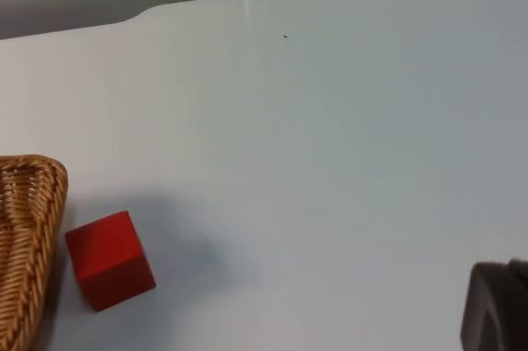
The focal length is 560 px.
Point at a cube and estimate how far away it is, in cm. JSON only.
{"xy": [109, 258], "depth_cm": 41.9}
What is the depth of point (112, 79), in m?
0.659
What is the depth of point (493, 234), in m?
0.480
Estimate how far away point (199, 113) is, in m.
0.610
